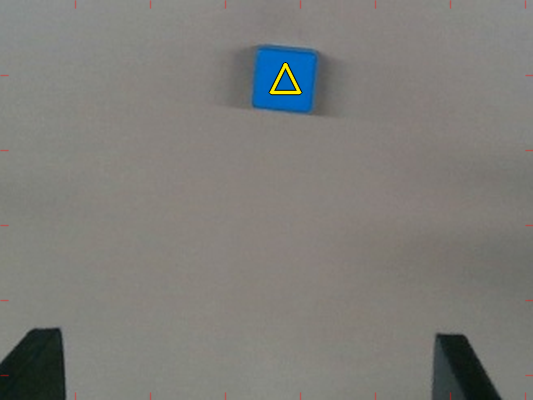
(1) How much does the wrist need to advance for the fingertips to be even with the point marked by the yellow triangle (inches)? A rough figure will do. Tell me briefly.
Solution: Approx. 14 inches.
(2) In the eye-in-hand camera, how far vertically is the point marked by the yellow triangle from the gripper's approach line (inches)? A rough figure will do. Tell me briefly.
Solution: 2 inches up.
